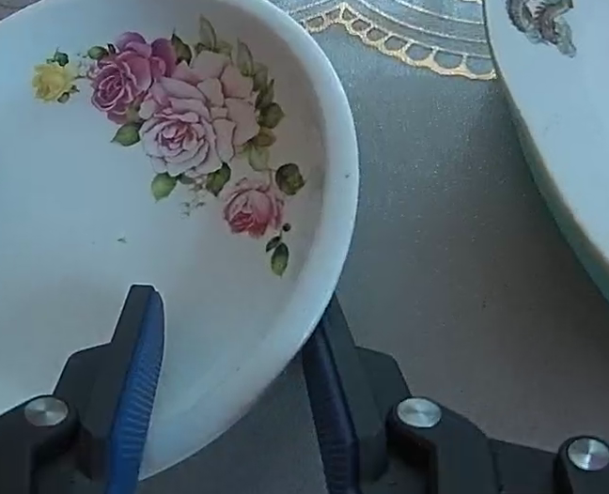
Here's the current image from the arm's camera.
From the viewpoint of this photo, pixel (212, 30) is 5.9 inches away.
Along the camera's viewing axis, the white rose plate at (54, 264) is 6.0 inches out.
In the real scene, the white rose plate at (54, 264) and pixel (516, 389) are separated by 4.9 inches, point to point.
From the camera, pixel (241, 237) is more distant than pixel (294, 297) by 1.3 inches.
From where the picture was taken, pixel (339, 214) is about 4.5 inches away.
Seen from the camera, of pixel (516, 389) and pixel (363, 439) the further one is pixel (516, 389).
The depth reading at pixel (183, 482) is 4.9 inches.
